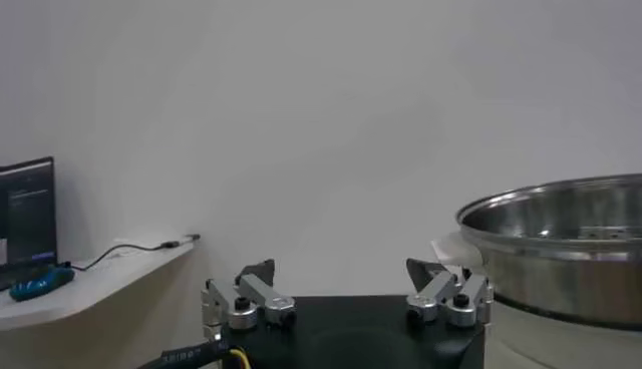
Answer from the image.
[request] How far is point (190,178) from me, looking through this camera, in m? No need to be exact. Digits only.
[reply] 0.74
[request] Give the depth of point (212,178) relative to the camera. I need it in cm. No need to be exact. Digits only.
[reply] 74
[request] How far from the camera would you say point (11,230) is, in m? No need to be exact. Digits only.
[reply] 0.74
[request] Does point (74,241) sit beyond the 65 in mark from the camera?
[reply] no
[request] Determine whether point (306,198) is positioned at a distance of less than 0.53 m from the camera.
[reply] no
